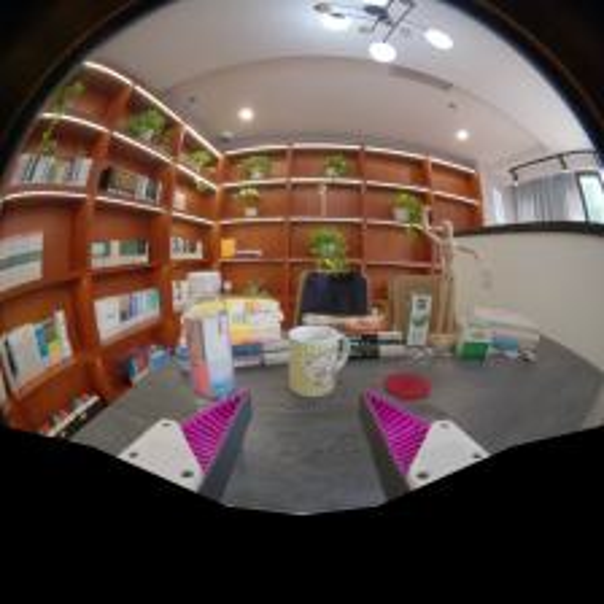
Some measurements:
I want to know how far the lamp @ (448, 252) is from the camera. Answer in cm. 49.9 cm
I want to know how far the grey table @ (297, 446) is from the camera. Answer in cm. 23.9 cm
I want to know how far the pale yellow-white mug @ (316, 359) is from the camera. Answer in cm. 33.8 cm
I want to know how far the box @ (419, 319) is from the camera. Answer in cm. 54.0 cm
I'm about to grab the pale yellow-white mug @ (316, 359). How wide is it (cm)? 8.1 cm
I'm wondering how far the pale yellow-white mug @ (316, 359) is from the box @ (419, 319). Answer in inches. 13.4 in
